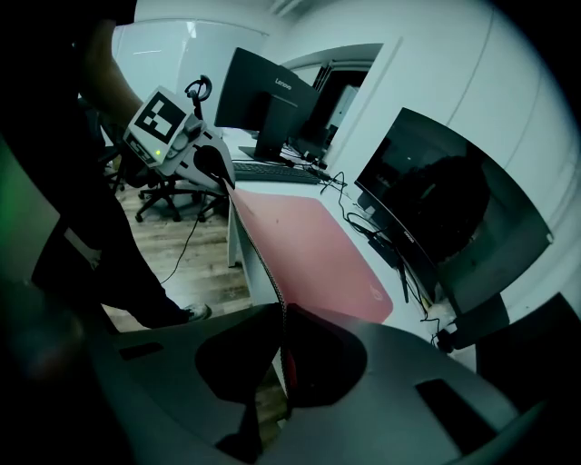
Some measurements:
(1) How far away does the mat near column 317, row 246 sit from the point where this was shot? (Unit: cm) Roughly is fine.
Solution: 34
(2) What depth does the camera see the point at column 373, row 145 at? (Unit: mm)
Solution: 614
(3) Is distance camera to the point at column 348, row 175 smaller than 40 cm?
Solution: no
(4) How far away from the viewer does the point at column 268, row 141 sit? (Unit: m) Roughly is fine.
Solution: 0.59
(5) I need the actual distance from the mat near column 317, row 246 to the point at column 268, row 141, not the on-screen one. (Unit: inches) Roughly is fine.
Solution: 23
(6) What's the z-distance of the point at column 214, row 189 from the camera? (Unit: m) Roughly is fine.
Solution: 0.21
